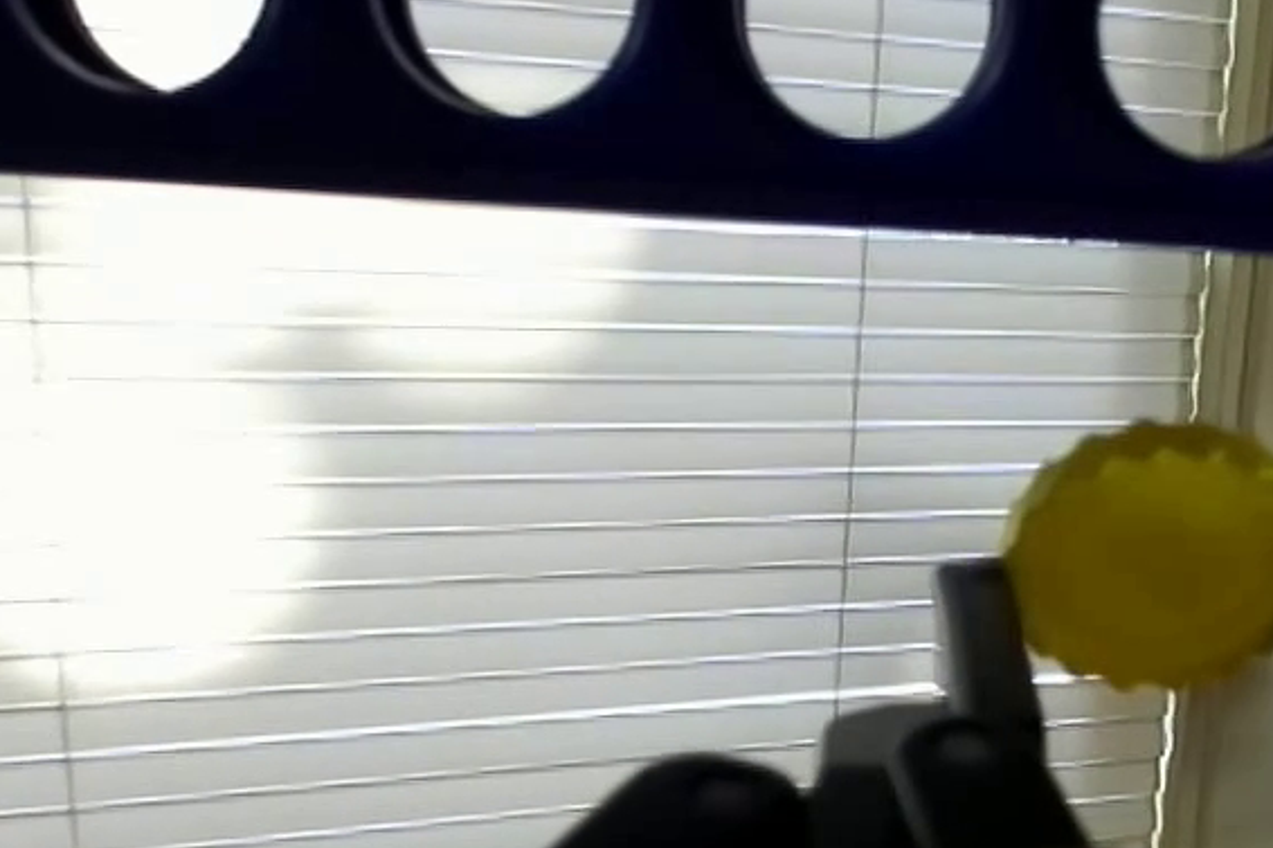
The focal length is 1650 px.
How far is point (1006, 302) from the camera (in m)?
0.748
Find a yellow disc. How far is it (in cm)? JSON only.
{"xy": [1163, 538], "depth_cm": 16.8}
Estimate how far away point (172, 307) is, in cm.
61.7
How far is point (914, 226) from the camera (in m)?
0.166
